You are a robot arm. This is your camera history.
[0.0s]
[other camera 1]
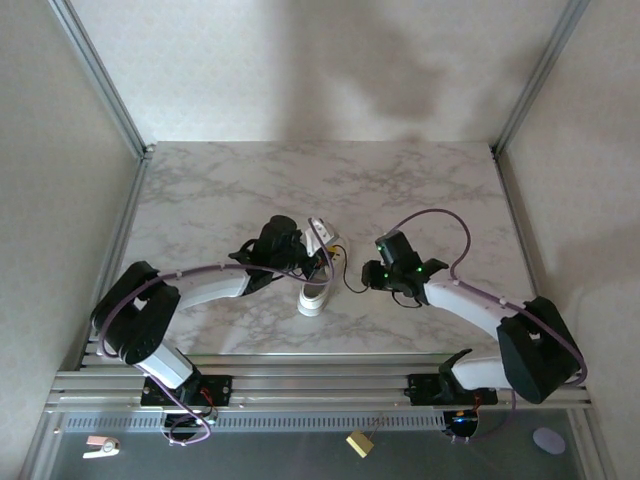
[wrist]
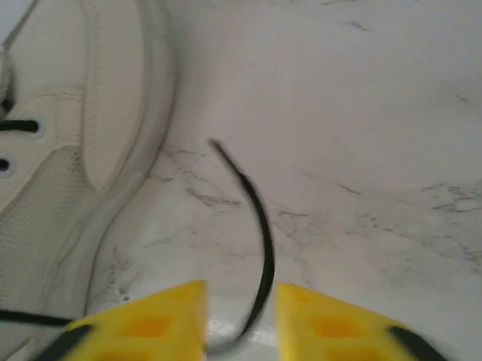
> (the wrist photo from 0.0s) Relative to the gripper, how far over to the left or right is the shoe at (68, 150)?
Best guess: 7 centimetres to the left.
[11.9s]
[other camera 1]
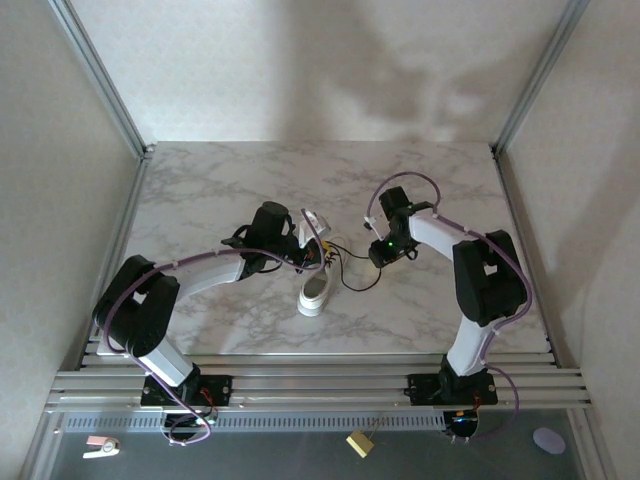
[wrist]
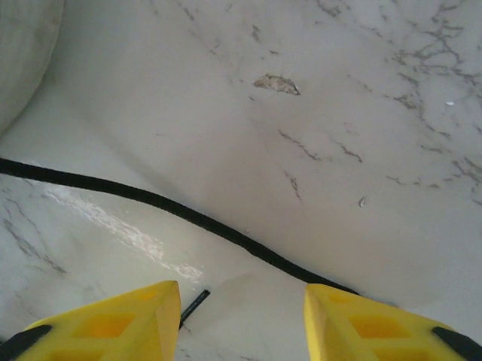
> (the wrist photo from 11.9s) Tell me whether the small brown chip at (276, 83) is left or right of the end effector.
Right, I think.
